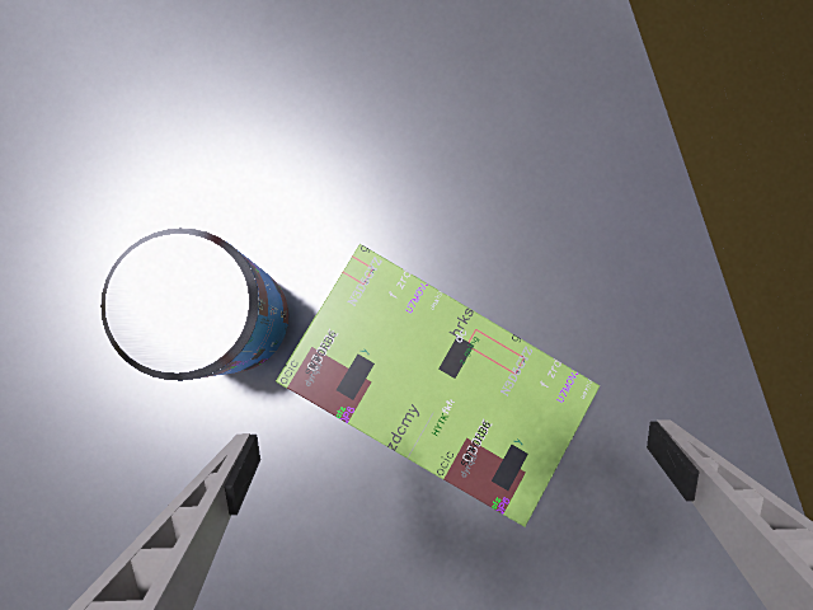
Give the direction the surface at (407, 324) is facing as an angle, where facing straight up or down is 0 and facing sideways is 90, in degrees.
approx. 0°

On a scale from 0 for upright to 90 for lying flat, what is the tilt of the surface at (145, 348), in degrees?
approx. 90°

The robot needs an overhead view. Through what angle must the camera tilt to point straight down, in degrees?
approx. 7°

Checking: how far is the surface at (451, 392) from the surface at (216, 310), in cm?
approx. 14 cm

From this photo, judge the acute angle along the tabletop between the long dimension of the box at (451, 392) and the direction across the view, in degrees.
approx. 30°

